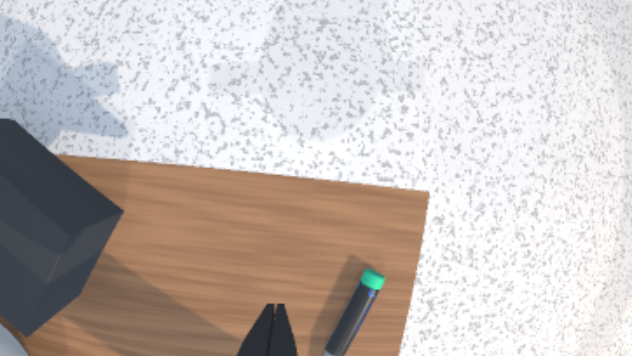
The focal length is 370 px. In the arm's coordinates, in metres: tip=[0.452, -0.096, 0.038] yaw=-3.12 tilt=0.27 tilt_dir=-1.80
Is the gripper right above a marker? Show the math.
Marker: pixel (351, 320)
Where the gripper would land: (276, 246)
Gap right in the image ≈ 0.049 m
Gap up in the image ≈ -0.046 m
Image right, in the arm's axes = (cos(yaw), sin(yaw)) = (cos(-3.12), sin(-3.12)) = (-1.000, -0.022)
Image up, in the arm's axes = (-sin(yaw), cos(yaw)) = (0.022, -1.000)
Move = gap right · image right + gap up · image up = 0.049 · (-1.000, -0.022) + (-0.046) · (0.022, -1.000) = (-0.050, 0.045) m
Target = tip + move = (0.452, -0.096) + (-0.050, 0.045) = (0.402, -0.051) m
Distance to move = √((-0.050)² + 0.045²) = 0.067 m
Lined up (within 0.02 m)? 0.067 ≥ 0.02, so no
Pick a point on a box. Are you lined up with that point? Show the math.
Box: pixel (13, 219)
Where the gripper would land: (276, 246)
Gap right in the image ≈ -0.137 m
Gap up in the image ≈ 0.031 m
Image right, in the arm's axes = (cos(yaw), sin(yaw)) = (cos(-3.12), sin(-3.12)) = (-1.000, -0.022)
Image up, in the arm's axes = (-sin(yaw), cos(yaw)) = (0.022, -1.000)
Move = gap right · image right + gap up · image up = -0.137 · (-1.000, -0.022) + 0.031 · (0.022, -1.000) = (0.138, -0.028) m
Target = tip + move = (0.452, -0.096) + (0.138, -0.028) = (0.590, -0.124) m
Distance to move = √(0.138² + (-0.028)²) = 0.141 m
Lined up (within 0.02 m)? 0.141 ≥ 0.02, so no
